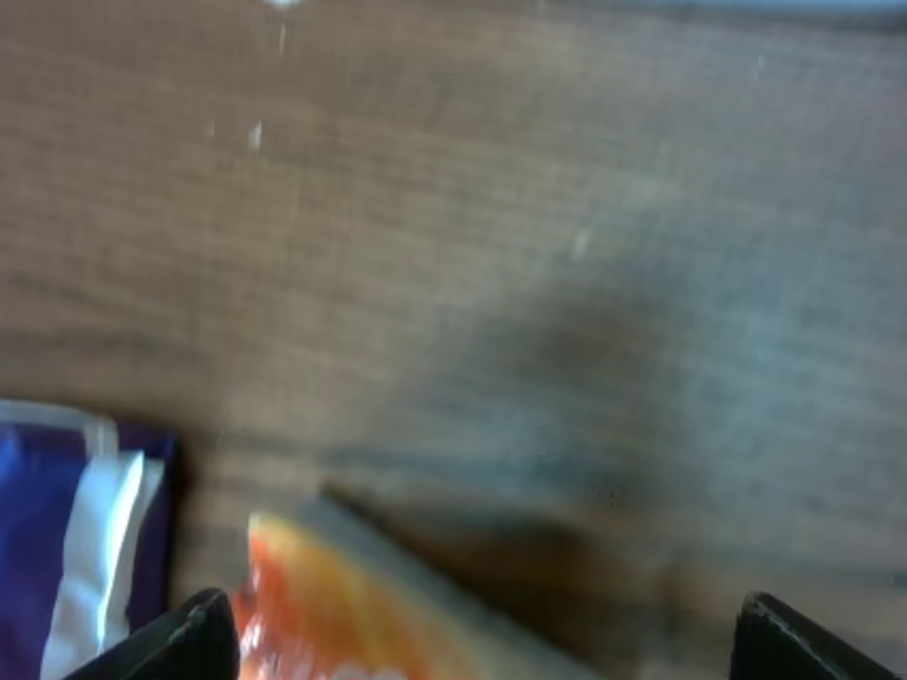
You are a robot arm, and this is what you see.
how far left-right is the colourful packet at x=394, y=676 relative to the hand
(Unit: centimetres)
Left by 1.4 centimetres
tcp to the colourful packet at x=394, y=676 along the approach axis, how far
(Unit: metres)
0.011 metres
